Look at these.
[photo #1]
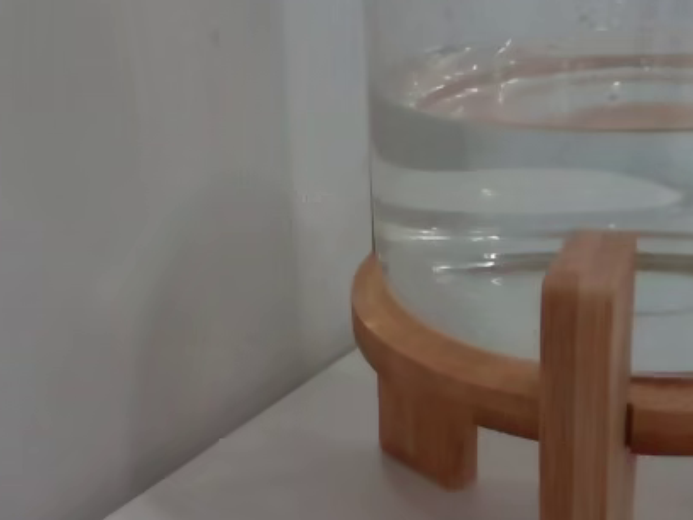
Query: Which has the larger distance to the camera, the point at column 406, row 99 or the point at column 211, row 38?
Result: point at column 211, row 38
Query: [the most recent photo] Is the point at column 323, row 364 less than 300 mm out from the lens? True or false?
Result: False.
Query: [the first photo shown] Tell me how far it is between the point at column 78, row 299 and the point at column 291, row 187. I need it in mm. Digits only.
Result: 114
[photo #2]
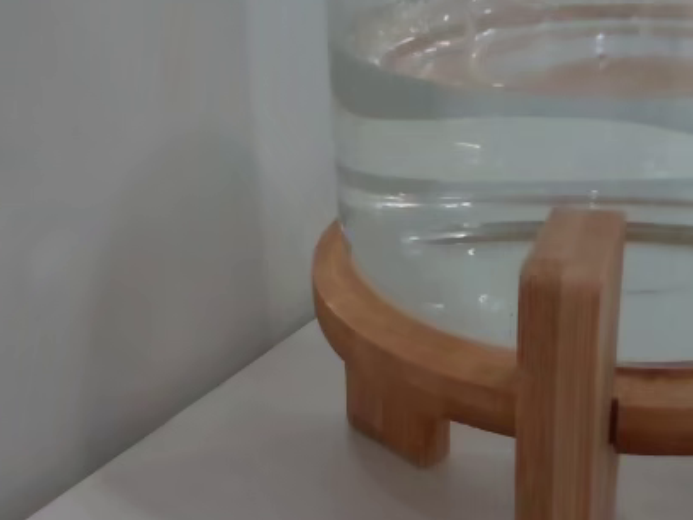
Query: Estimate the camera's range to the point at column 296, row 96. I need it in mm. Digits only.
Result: 421
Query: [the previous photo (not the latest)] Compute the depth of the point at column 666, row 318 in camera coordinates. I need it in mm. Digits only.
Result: 239
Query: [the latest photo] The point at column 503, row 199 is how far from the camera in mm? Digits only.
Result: 217
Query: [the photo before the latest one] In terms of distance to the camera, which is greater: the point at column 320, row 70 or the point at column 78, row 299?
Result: point at column 320, row 70
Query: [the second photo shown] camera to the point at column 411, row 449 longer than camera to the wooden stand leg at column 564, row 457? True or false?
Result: True.
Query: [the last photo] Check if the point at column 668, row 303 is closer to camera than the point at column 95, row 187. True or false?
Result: True.
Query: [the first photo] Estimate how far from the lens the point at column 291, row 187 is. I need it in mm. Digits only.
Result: 434
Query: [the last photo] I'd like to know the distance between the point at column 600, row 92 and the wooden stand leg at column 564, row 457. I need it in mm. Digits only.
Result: 71
